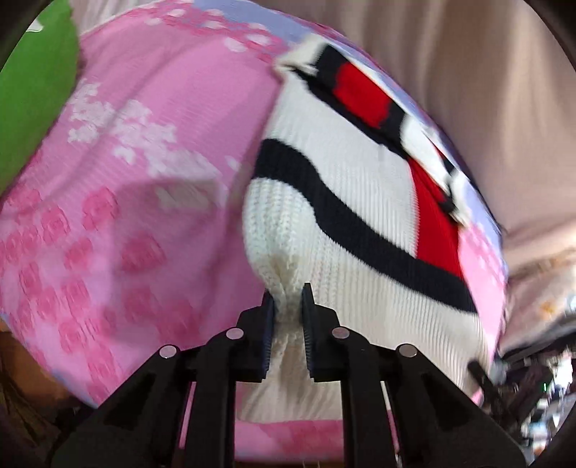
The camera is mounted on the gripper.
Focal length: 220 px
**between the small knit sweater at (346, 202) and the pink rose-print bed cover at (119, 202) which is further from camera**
small knit sweater

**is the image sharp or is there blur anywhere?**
It's a bit soft overall, with the edges of the frame looking blurrier.

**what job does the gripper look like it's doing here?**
folding or handling a garment

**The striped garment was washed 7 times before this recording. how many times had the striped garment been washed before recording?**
It had been washed 7 times.

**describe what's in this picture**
Black gripper fingers reach over a white garment with black and red bands, lying on a pink floral cover with brownish and white patterned fabric off to the right.

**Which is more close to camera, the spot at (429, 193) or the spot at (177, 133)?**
spot at (177, 133)

